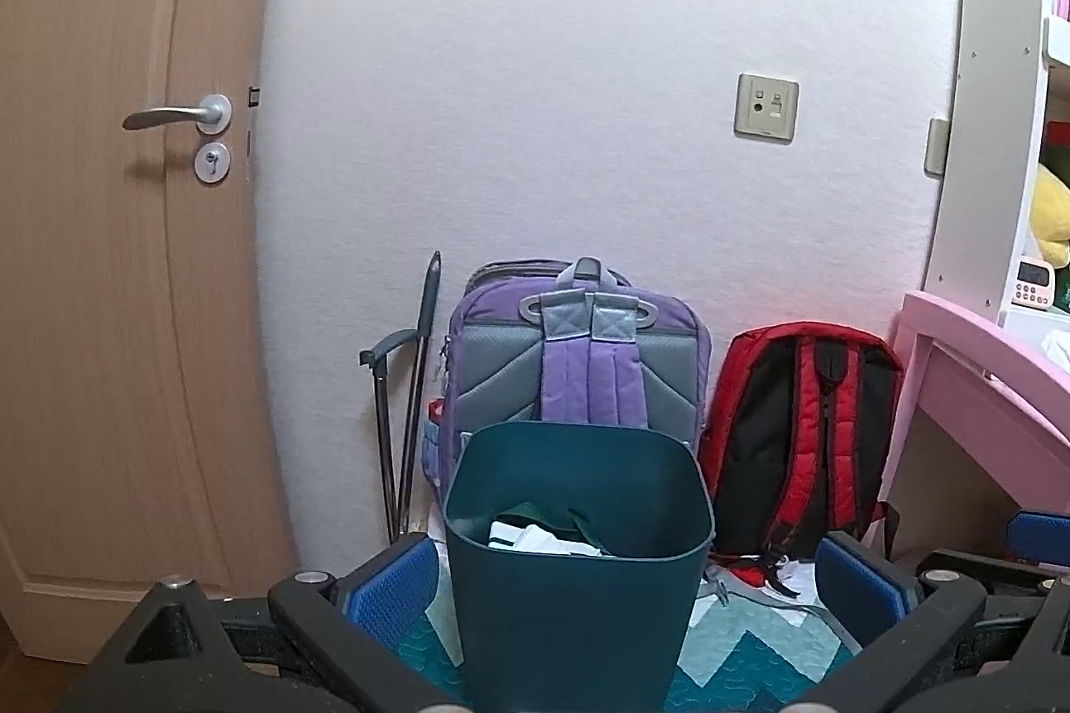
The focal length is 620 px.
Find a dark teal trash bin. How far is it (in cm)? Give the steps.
Pixel: (554, 633)
Endpoints: (451, 571), (704, 563)
Span in pixels = √((704 - 451)² + (571 - 563)²) = 253 px
Actual span ≈ 19.7 cm
Distance from the camera = focal length · actual span / span in pixels = 620 · 19.7 / 253 = 48.3 cm
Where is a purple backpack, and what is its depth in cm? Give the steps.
Pixel: (554, 342)
Endpoints: (445, 384), (708, 335)
Span in pixels = √((708 - 445)² + (384 - 335)²) = 268 px
Actual span ≈ 30.7 cm
Distance from the camera = focal length · actual span / span in pixels = 620 · 30.7 / 268 = 71.0 cm
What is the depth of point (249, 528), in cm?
82.8
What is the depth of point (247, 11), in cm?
56.2
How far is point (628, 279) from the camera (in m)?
0.836
